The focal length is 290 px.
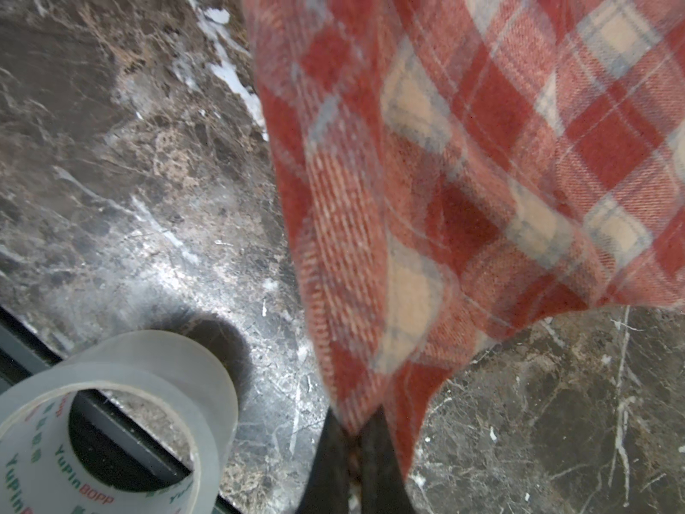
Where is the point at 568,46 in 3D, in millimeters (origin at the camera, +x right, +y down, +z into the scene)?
(145, -126, 176)

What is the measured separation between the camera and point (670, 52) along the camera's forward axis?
0.594 ft

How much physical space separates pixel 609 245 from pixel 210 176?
0.254 m

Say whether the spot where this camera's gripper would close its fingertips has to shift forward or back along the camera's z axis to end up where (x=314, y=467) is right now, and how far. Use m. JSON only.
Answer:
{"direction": "back", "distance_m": 0.027}

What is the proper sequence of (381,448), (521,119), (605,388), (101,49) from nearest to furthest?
(381,448) < (101,49) < (521,119) < (605,388)

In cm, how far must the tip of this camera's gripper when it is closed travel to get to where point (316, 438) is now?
10.8

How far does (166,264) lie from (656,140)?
0.323 metres

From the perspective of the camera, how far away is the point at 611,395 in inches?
8.38

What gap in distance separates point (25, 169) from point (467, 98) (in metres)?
0.243

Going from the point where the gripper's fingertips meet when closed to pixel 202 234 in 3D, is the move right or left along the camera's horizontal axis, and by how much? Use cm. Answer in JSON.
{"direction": "left", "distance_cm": 8.3}

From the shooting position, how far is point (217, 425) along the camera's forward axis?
14.1 cm

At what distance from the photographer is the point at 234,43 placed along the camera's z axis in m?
0.164

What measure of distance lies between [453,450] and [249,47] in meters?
0.272

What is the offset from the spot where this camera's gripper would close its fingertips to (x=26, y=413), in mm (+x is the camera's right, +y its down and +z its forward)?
(-128, 7, 25)

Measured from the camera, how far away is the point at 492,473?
202 mm

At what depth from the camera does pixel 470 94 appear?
170mm

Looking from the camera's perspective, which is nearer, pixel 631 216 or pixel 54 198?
pixel 54 198

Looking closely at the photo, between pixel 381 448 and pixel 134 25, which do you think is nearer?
pixel 381 448

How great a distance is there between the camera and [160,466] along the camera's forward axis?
0.172 m

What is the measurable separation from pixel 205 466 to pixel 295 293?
0.087 metres

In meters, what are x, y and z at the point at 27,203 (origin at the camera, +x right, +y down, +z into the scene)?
(-0.162, -0.026, 0.156)

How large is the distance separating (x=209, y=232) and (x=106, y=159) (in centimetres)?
6.2

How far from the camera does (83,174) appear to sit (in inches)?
6.25

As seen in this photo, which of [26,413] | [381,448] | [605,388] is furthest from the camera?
[605,388]

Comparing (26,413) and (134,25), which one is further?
(134,25)

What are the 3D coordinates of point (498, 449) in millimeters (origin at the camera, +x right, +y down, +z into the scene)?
(112, 129, 202)

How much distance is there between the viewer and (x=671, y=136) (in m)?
0.186
